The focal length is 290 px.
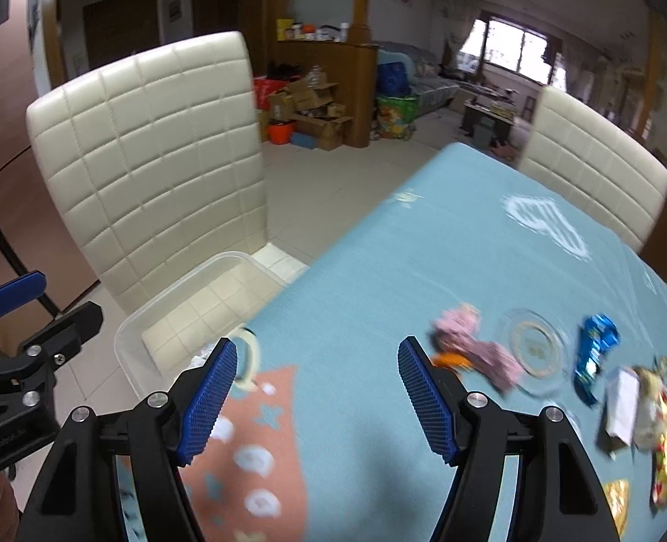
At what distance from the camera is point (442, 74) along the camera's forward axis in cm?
410.0

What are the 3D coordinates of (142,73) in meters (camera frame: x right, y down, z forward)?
(-0.281, -0.300, 0.282)

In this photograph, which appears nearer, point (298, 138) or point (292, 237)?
point (292, 237)

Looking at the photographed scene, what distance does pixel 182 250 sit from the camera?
50.3cm

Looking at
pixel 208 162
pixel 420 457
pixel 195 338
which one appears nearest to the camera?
pixel 420 457

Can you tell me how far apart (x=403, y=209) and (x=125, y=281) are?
0.47 metres

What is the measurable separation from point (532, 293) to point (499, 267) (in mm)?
46

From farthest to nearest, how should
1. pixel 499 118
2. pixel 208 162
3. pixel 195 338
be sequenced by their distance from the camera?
1. pixel 499 118
2. pixel 195 338
3. pixel 208 162

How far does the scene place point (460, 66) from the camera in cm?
405.1

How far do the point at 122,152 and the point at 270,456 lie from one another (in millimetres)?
439

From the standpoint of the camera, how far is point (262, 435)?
15.1cm

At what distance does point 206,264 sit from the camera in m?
0.44

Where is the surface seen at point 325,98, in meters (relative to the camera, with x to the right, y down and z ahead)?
(-0.046, -1.314, 1.907)

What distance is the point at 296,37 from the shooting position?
181.6 cm

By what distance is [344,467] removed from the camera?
14.1 cm

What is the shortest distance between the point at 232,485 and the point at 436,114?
13.012ft

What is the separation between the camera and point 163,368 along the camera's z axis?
460 millimetres

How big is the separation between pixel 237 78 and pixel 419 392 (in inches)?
20.49

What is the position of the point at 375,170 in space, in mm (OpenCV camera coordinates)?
(302, -706, 1927)

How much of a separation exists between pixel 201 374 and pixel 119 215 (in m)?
0.42

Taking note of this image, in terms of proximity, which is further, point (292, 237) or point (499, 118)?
point (499, 118)

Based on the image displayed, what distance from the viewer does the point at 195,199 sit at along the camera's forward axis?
471mm
